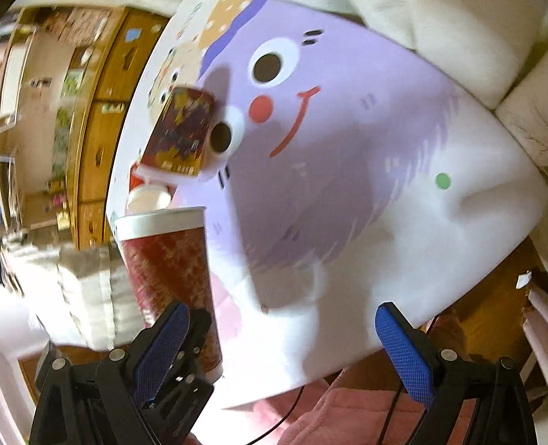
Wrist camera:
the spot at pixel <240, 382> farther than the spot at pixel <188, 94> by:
10.2 centimetres
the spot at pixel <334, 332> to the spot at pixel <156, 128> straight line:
28.7 centimetres
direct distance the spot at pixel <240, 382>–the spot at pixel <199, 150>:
36.6 centimetres
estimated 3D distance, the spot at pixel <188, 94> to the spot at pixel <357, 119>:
18.8 centimetres
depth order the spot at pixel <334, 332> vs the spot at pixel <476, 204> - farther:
the spot at pixel <334, 332>
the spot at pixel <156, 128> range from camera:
22.1 centimetres
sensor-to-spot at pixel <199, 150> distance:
26.8 centimetres
